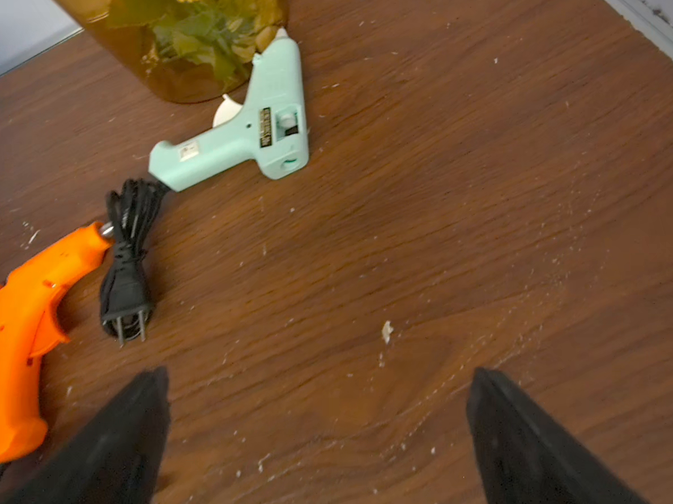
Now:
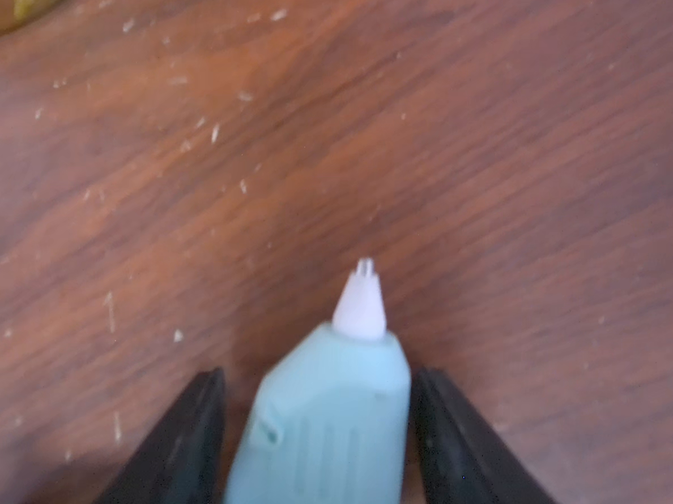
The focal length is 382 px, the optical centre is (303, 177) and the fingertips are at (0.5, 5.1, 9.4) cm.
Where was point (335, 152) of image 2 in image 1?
[360, 134]
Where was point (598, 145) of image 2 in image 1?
[466, 123]
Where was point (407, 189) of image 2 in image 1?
[389, 145]
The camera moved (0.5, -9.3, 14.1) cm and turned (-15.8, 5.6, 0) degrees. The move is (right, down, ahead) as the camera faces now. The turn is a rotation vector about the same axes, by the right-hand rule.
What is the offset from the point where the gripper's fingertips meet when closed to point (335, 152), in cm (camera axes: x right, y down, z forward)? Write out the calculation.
In image 1: (360, 134)
Lens distortion: small
Without the rotation = (360, 134) rotated by (15.8, -5.6, 0) degrees = (325, 22)
Parallax in y = 22 − 152 = -130 px
Pixels from centre = 22 − 177 = -155 px
Depth = (focal length × move down − pixels from centre × move ahead) ÷ parallax = (382 × (-9.3) − (-155) × 14.1) ÷ (-130) = (-3552.6 − (-2185.5)) ÷ (-130) = -1367.1 ÷ (-130) = 10.5 cm
Right of the camera = (x − centre x) × depth ÷ focal length = (335 − 303) × 10.5 ÷ 382 = 0.9 cm
Down from the camera = (y − centre y) × depth ÷ focal length = (152 − 177) × 10.5 ÷ 382 = -0.7 cm
From the fingertips = (right, down, depth) − fingertips = (0.9, -0.7, 10.5) − (0.5, 5.1, 9.4) = (0.4, -5.8, 1.1) cm
Between the fingers? no
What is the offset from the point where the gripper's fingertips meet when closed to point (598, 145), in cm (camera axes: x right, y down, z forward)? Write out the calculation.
In image 1: (466, 123)
Lens distortion: small
Without the rotation = (466, 123) rotated by (15.8, -5.6, 0) degrees = (434, 12)
Parallax in x = 434 − 598 = -164 px
Pixels from centre = 434 − 303 = 131 px
Depth = (focal length × move right − pixels from centre × move ahead) ÷ parallax = (382 × 0.5 − 131 × 14.1) ÷ (-164) = (191 − 1847.1) ÷ (-164) = -1656.1 ÷ (-164) = 10.1 cm
Right of the camera = (x − centre x) × depth ÷ focal length = (598 − 303) × 10.1 ÷ 382 = 7.8 cm
Down from the camera = (y − centre y) × depth ÷ focal length = (145 − 177) × 10.1 ÷ 382 = -0.8 cm
From the fingertips = (right, down, depth) − fingertips = (7.8, -0.8, 10.1) − (0.5, 5.1, 9.4) = (7.3, -5.9, 0.7) cm
Between the fingers? no
